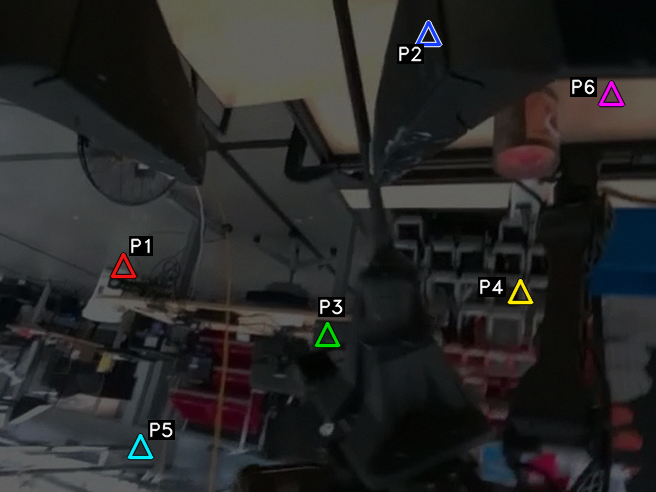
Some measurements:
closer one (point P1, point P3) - Point P3
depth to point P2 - 0.07 m
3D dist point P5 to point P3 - 4.44 m
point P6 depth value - 0.52 m
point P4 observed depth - 2.14 m
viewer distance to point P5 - 5.49 m
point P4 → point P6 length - 1.78 m
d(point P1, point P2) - 5.48 m
